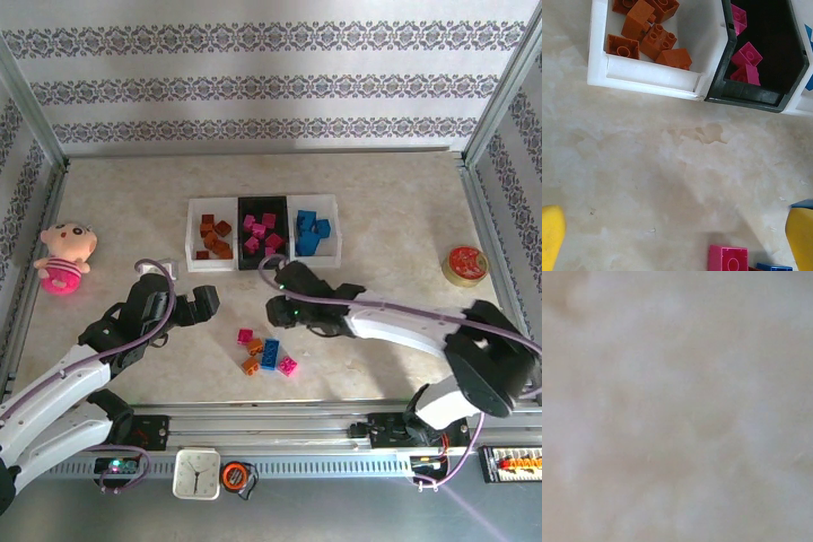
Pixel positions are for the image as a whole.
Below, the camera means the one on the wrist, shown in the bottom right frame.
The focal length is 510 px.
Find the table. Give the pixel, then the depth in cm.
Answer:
(696, 412), 16.0 cm

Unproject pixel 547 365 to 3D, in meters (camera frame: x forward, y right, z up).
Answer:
(0.169, -0.044, 0.014)

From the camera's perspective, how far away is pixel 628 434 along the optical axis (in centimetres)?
16.1

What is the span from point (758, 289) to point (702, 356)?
26mm

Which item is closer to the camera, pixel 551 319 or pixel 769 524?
pixel 769 524

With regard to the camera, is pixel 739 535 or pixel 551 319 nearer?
pixel 739 535

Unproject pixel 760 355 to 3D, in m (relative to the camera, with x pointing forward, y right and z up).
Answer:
(0.162, 0.024, 0.015)

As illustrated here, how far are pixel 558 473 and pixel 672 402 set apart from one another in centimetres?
4.3

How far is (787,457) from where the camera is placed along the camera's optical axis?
154mm

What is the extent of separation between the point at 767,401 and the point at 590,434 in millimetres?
56

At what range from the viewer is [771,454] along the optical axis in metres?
0.155

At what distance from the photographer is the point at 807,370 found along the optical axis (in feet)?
0.522

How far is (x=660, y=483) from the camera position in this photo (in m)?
0.156

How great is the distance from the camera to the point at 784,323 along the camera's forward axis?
6.41 inches

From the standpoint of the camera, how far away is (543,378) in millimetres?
168

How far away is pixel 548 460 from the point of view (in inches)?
6.37

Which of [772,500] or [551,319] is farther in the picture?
[551,319]
